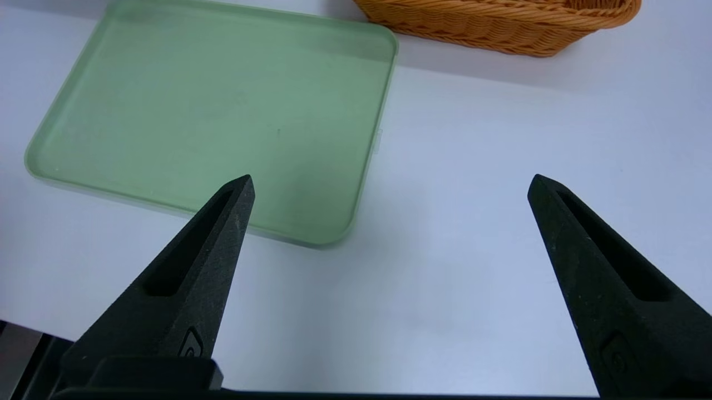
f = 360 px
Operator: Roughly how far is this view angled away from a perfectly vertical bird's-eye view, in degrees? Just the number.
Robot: 19
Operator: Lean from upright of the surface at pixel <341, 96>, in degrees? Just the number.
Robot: 89
